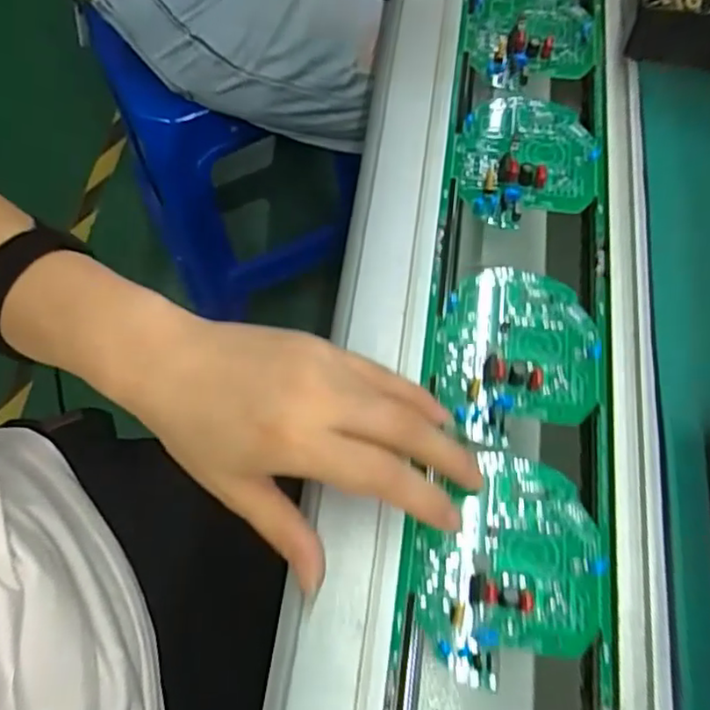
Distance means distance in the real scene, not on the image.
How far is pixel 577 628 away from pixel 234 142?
0.722 metres

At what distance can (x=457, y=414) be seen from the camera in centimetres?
30.7

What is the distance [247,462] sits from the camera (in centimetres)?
25.9

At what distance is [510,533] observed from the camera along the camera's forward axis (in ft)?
0.936

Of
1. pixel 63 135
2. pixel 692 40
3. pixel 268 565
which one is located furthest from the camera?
pixel 63 135

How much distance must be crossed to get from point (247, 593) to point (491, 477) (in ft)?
0.993

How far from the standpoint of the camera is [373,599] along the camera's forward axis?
0.879 ft

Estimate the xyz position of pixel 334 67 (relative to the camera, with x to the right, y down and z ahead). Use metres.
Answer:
(-0.021, -0.304, 0.649)

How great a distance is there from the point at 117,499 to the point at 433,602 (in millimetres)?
327

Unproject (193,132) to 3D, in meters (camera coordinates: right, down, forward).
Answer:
(-0.203, -0.281, 0.778)

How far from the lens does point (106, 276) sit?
30.4 centimetres

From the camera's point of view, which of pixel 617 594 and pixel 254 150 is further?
pixel 254 150

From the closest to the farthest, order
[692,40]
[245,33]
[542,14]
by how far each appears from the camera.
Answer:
[692,40], [542,14], [245,33]

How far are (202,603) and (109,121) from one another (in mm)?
1111

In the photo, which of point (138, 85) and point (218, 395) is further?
point (138, 85)

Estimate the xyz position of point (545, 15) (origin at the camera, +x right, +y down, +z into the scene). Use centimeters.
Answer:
(13.1, -23.4, 42.0)

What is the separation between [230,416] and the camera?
259 millimetres

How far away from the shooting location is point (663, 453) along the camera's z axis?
0.315 m

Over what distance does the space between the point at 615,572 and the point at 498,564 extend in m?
0.052

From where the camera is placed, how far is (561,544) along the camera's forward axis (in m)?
0.282

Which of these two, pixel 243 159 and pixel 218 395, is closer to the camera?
pixel 218 395

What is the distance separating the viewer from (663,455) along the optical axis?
31.5cm

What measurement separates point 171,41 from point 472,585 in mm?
612
